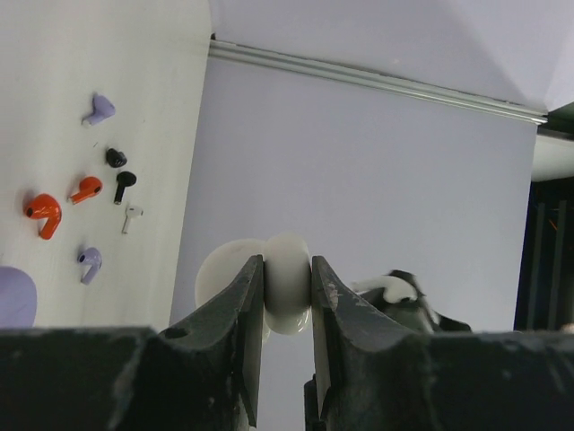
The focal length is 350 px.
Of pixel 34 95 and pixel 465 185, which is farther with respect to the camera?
pixel 465 185

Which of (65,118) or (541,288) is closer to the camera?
(65,118)

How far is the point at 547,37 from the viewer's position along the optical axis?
0.674 m

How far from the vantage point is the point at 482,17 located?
644 millimetres

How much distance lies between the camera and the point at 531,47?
0.708 meters

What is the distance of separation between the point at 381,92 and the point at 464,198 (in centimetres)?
36.1

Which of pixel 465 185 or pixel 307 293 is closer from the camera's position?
pixel 307 293

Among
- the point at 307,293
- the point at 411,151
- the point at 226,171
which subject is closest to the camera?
the point at 307,293

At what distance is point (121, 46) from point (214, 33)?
609mm

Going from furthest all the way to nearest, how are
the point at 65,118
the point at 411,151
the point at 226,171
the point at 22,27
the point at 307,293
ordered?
the point at 411,151, the point at 226,171, the point at 65,118, the point at 22,27, the point at 307,293

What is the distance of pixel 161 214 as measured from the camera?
545 millimetres

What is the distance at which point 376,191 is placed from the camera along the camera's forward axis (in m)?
0.900

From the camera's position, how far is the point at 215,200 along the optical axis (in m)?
0.836

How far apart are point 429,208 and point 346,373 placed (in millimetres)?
925

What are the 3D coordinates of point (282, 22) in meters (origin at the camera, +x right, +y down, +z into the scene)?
(-0.020, -0.413, 0.748)

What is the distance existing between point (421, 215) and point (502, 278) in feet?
0.989

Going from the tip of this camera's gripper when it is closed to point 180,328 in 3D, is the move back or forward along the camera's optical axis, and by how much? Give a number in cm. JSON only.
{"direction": "back", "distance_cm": 7.5}

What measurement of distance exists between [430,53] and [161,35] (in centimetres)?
61.2

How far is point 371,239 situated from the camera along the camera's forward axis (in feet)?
2.934

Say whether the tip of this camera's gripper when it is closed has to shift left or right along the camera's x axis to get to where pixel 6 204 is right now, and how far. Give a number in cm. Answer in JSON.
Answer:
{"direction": "left", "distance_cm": 14.1}

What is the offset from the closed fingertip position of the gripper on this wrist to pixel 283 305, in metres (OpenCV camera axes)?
(-0.001, 0.017, -0.011)

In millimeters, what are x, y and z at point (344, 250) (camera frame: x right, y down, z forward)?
(132, 91, 882)

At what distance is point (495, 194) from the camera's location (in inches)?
37.74

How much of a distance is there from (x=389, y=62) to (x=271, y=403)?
0.861m

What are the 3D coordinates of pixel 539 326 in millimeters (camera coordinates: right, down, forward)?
(1517, 686, 2122)

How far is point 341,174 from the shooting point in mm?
886

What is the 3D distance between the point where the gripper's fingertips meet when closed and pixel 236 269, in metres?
0.029
